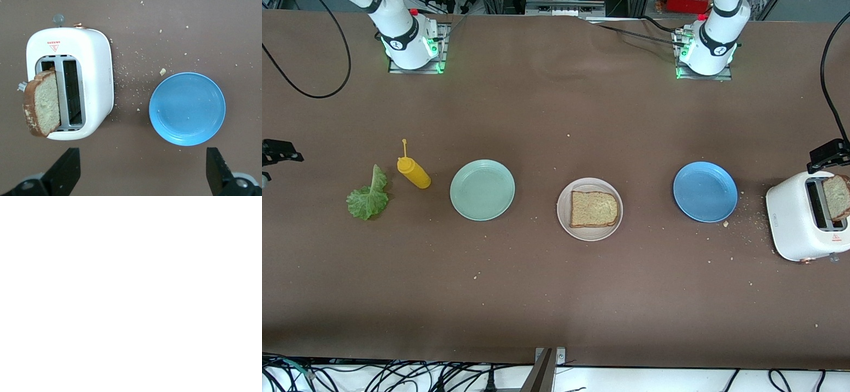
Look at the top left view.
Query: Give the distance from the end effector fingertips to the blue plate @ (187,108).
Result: roughly 42.0 cm
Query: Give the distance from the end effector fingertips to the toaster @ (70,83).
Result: roughly 31.6 cm
